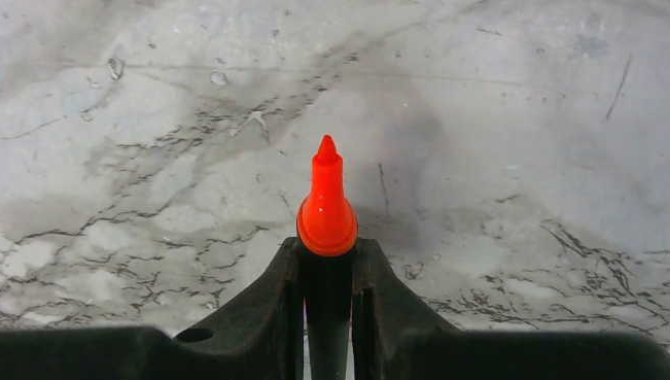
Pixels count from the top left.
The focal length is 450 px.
Input: For this image, determine the depth of the black highlighter at (328, 333). Roughly is fine.
Output: 143 mm
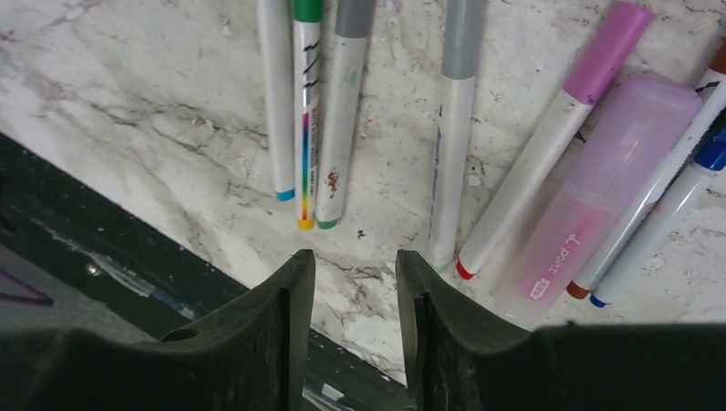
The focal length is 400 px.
Input: For this image, determine the depth of the lilac highlighter at (615, 169). Roughly is fine.
Output: 131 mm
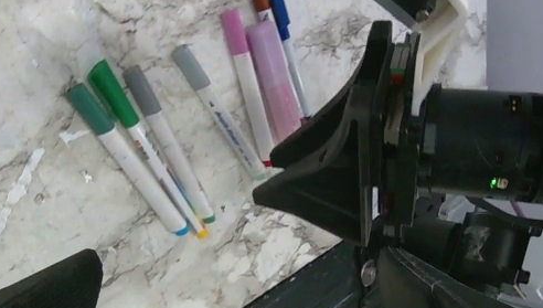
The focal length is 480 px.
Input: For this image, determine the depth of the markers at (153, 148). Roughly is fine.
Output: 310 mm
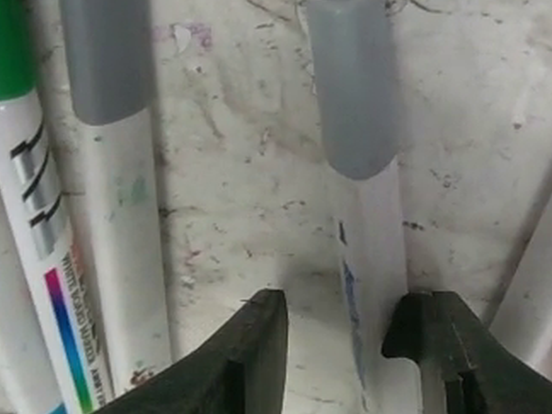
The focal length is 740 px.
Input: For this image, determine the depth of the spot at (522, 120). Roughly is fine.
Output: 125 mm
